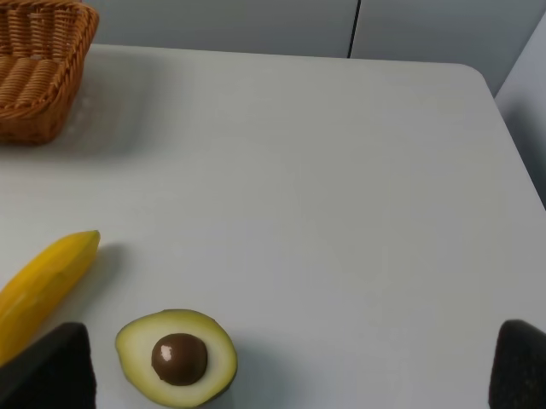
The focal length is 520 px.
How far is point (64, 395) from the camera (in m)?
0.103
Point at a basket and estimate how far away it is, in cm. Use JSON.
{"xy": [69, 77], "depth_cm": 50.3}
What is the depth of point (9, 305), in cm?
36.4
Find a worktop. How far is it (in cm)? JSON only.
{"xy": [341, 214], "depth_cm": 49.3}
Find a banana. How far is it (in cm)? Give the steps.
Pixel: (43, 285)
Endpoints: (18, 273), (56, 304)
Span in the image = √((56 - 18)² + (304 - 273)²) = 49 px
Real span ≈ 3.6 cm
Distance from the camera = focal length × real span / span in the image = 520 × 3.6 / 49 = 38.2 cm
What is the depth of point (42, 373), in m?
0.095
